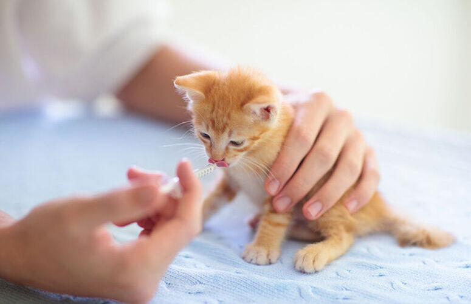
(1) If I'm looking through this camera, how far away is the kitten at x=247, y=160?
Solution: 47 centimetres
